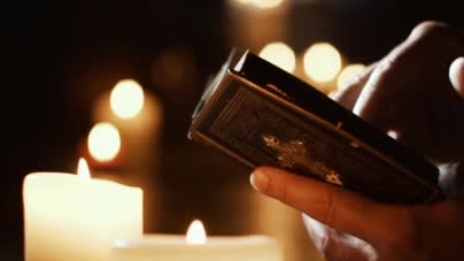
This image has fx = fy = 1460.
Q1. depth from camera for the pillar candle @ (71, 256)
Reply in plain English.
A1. In camera coordinates, the pillar candle @ (71, 256) has a depth of 84.9 centimeters.

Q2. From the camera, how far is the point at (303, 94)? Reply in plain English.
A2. Judging by eye, the point at (303, 94) is 85.0 centimeters from the camera.

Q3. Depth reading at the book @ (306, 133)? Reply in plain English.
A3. The book @ (306, 133) sits 86.4 centimeters from the camera.

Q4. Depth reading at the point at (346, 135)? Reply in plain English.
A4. The depth of the point at (346, 135) is 85.7 centimeters.

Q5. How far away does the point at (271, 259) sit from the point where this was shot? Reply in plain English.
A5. The point at (271, 259) lies at roughly 78.9 centimeters from the camera.

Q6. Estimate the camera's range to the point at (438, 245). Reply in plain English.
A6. From the viewpoint of this photo, the point at (438, 245) is 89.9 centimeters away.

